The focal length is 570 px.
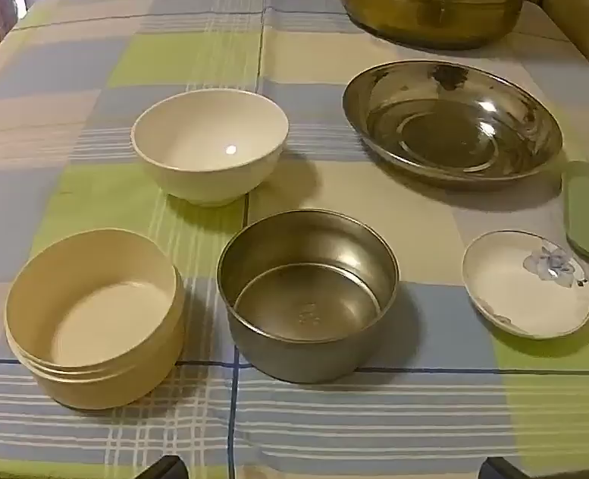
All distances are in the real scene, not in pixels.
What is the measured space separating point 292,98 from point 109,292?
30.4 cm

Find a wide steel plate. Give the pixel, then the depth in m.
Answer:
(452, 118), 0.559 m

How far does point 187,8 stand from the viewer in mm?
783

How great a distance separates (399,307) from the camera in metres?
0.390

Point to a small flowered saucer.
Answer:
[527, 293]

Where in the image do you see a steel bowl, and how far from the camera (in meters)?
(308, 293), 0.395 meters

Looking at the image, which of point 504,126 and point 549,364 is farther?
point 504,126

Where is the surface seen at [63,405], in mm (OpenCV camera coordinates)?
(-150, 101, 330)

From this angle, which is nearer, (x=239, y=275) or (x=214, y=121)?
(x=239, y=275)

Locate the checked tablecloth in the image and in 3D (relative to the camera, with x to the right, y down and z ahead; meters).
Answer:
(364, 424), at (0.041, 0.110, 0.325)

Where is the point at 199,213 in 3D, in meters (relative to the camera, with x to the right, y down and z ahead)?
(-0.078, -0.022, 0.463)

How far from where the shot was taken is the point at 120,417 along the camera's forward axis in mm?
327

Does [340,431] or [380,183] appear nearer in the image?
[340,431]

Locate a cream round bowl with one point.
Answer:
(96, 318)

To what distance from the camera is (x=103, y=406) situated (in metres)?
0.324

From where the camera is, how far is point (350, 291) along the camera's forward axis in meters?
0.395

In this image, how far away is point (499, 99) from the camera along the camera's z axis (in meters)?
0.563

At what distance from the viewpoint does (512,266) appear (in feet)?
1.371

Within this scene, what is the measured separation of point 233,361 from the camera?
0.359m

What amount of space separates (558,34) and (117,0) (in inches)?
26.98

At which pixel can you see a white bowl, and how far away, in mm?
(210, 147), 489 mm

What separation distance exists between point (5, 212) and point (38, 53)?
341 mm

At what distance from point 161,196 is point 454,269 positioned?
0.821 ft
